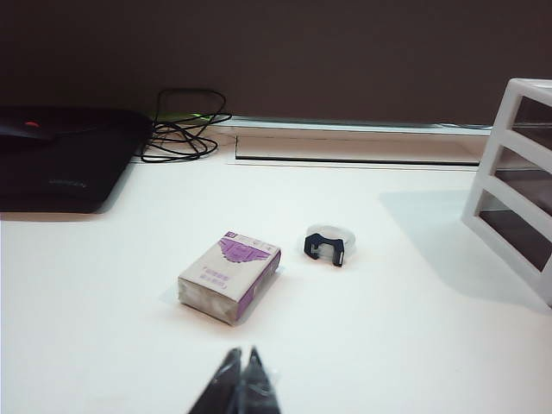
Operator: I need the width of the purple-and-white box. Measure in centimetres.
Robot: The real width of the purple-and-white box is roughly 5.8cm.
Operator: How far off is the dark laptop from whoever took this picture? Measure in centimetres.
Robot: Along the camera's viewing axis, the dark laptop is 46.7cm out.
Operator: Camera-to-purple-and-white box range? Measure in centimetres.
Robot: The camera's distance to the purple-and-white box comes out to 29.8cm.
